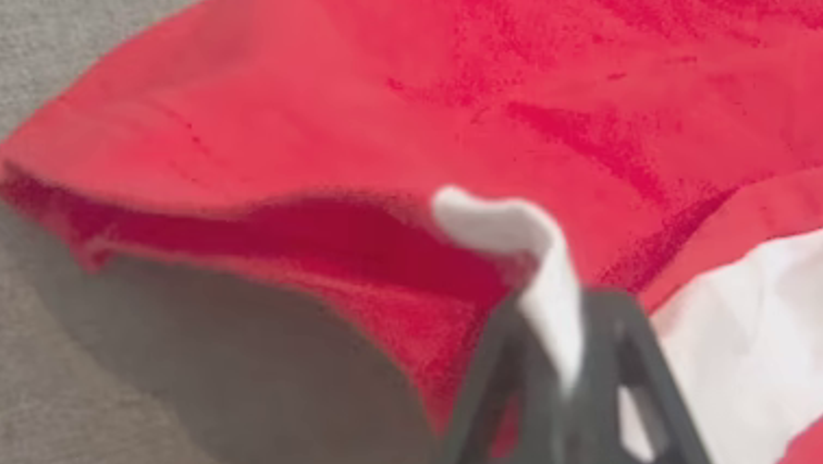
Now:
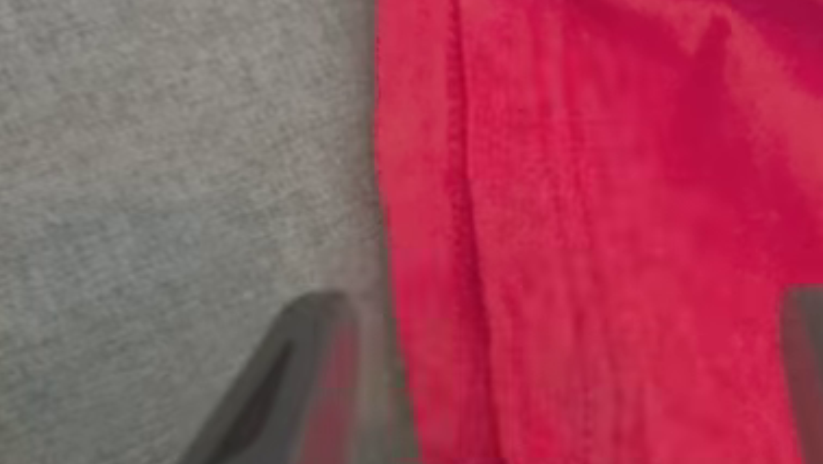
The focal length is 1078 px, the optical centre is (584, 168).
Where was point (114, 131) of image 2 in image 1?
out of view
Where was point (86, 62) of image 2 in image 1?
out of view
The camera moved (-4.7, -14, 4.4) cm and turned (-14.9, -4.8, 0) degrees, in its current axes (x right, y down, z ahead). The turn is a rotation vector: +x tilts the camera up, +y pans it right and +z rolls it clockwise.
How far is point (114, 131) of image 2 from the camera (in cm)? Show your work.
Same point in image 1: out of view, so can't triangulate
Depth by eye ~ 15.9 cm
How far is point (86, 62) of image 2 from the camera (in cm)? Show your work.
Same point in image 1: out of view, so can't triangulate
Depth by eye ~ 16.0 cm
